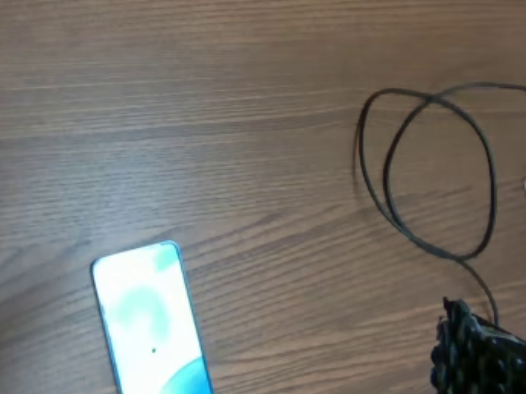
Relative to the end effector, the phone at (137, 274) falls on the left.
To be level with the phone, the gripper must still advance 10.2 inches.
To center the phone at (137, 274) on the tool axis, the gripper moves 2.3 inches to the left and 7.7 inches down.
